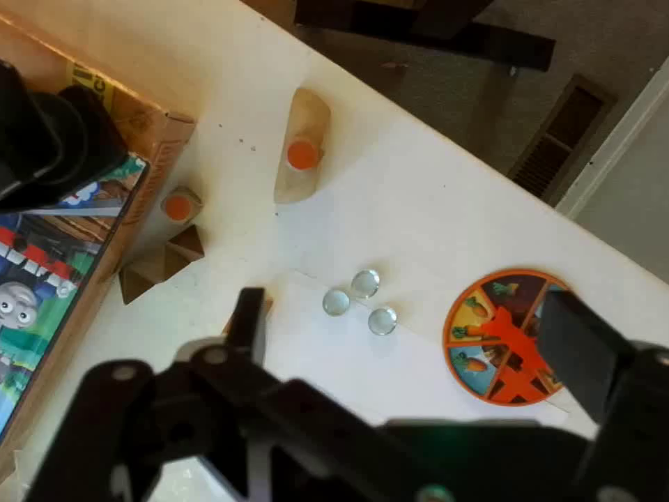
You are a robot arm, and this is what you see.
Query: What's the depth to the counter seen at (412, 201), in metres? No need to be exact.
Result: approximately 0.34 m
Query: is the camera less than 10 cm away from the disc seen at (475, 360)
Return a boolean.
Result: false
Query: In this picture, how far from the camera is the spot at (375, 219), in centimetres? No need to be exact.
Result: approximately 34 cm
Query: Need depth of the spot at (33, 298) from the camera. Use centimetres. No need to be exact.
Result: approximately 28 cm
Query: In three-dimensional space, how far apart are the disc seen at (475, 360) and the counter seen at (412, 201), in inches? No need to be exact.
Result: approximately 5 in
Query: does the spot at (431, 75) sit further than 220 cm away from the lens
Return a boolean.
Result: false
